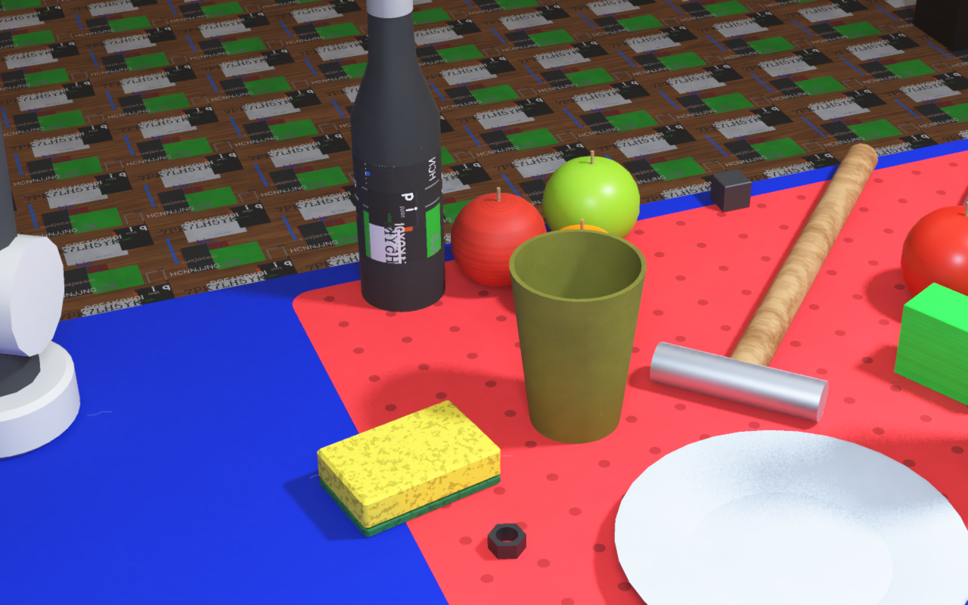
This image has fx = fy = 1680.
Estimate depth: the sponge near (408, 467).
98.5 cm
Estimate depth: the spot at pixel (219, 291).
119.7 cm
Estimate depth: the nut near (507, 535).
96.8 cm
